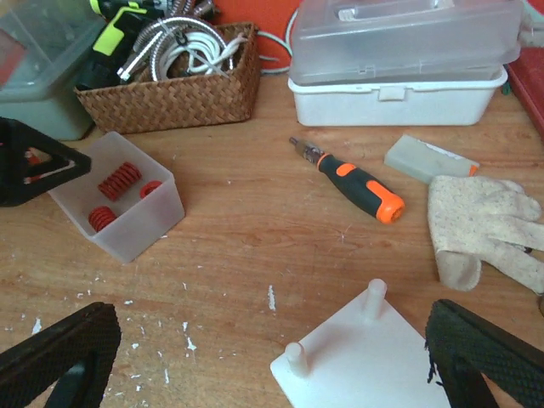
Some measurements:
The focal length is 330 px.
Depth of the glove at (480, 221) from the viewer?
~33.4 cm
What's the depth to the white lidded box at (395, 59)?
~39.3 cm
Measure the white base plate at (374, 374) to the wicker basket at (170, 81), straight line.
~42.8 cm
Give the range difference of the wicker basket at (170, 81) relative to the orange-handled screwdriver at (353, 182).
~8.6 cm
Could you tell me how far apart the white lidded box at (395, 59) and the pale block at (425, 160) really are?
~12.6 cm
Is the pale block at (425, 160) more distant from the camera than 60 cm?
no
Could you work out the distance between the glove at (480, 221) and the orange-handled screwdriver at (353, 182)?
~13.4 cm
